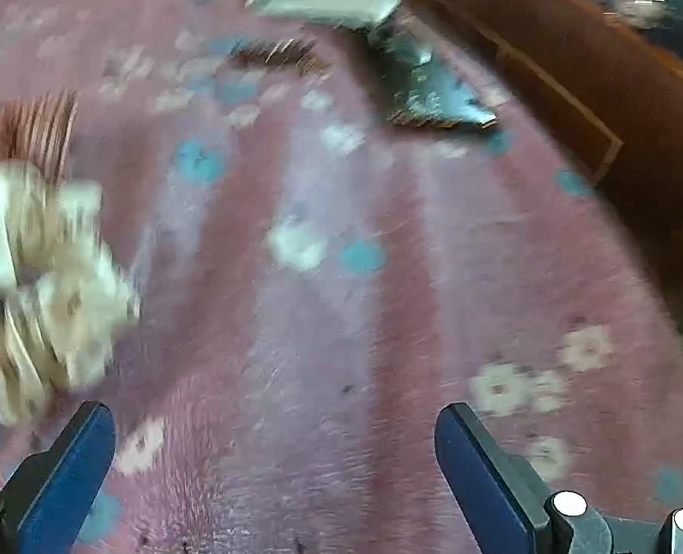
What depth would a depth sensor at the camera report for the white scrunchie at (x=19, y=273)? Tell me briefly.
Estimated at 5 in.

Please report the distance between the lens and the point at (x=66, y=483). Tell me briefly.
It's 3 in away.

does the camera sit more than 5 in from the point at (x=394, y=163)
yes

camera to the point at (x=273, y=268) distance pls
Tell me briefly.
About 7 in from the camera.

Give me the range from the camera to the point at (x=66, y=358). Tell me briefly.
5 in.

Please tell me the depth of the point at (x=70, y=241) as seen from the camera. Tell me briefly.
Its depth is about 5 in.

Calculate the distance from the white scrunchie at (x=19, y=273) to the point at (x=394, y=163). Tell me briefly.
It comes to 8 in.

